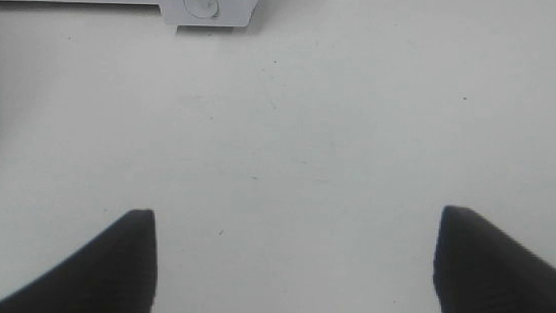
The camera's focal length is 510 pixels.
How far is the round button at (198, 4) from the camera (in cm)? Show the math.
Physical size ≈ 3.5 cm
Edge pixels: (184, 4), (218, 4)
Apparent size = 218 − 184 = 34 px
Depth = focal length × physical size / apparent size = 510 × 3.5 / 34 = 52.5 cm
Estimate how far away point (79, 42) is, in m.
0.562
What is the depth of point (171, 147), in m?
0.453
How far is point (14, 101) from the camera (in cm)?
50.6
